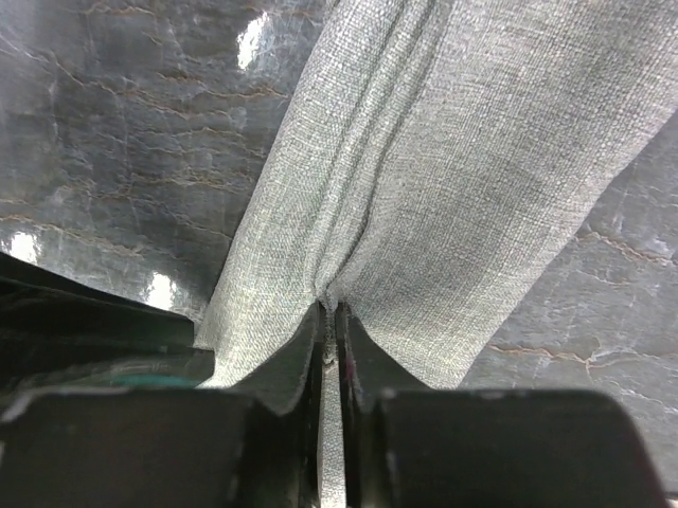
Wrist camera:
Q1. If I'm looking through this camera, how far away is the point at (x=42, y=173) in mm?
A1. ~143 mm

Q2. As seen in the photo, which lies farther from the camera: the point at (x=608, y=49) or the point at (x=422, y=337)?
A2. The point at (x=422, y=337)

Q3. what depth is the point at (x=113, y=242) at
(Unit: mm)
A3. ~154 mm

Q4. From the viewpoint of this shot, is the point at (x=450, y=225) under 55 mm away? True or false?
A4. False

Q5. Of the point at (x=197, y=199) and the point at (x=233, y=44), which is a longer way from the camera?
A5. The point at (x=197, y=199)

